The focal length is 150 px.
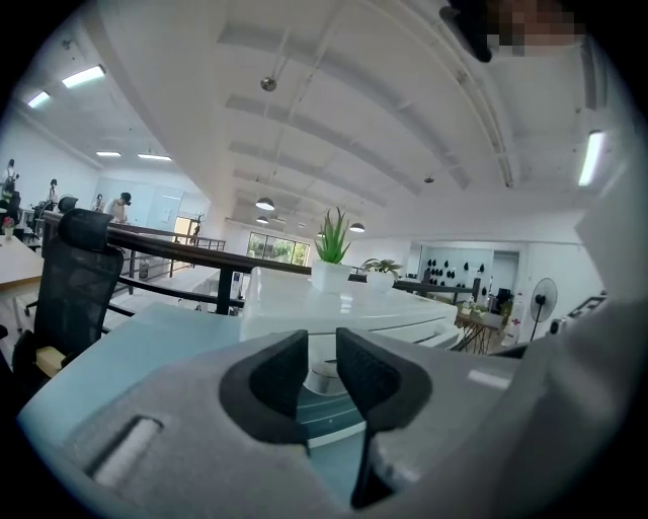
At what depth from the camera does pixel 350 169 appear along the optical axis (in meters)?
3.761

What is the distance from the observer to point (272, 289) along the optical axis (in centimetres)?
18.5

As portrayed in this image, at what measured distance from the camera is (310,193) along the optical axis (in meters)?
4.962

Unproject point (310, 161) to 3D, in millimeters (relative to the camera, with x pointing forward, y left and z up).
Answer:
(3661, 358, 2518)

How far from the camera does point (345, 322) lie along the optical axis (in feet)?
0.479

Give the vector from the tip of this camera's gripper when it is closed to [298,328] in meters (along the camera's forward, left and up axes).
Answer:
(0.015, 0.030, -0.010)

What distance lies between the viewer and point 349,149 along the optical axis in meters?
3.075

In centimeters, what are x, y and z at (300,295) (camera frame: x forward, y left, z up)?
(18.3, 2.9, -4.8)

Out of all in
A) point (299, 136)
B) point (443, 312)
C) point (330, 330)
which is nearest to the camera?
point (330, 330)

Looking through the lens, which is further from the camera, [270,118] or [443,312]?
[270,118]

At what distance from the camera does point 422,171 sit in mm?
3151

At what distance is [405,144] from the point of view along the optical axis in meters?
2.549

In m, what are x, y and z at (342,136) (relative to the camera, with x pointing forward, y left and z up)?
(2.748, -0.401, 2.563)

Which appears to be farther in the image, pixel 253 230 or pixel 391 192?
pixel 253 230

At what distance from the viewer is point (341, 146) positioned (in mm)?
3026

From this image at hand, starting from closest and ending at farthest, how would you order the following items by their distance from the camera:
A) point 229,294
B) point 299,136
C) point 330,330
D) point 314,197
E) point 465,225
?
point 330,330 → point 229,294 → point 299,136 → point 465,225 → point 314,197

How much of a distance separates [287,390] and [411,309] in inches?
8.46

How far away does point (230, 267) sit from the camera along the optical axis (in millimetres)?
640

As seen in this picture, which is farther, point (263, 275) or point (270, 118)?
point (270, 118)

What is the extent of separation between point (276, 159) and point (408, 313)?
4.456m

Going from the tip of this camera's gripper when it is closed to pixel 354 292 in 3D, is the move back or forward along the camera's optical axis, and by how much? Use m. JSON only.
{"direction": "forward", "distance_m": 0.157}

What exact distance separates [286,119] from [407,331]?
3715 millimetres

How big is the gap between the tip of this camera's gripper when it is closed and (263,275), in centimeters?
19.1

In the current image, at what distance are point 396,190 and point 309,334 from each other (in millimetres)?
5113

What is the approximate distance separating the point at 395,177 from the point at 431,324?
14.442 feet

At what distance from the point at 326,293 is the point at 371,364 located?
0.154 m

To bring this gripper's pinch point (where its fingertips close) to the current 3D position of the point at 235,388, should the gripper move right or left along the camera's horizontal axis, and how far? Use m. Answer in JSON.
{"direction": "left", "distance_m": 0.041}
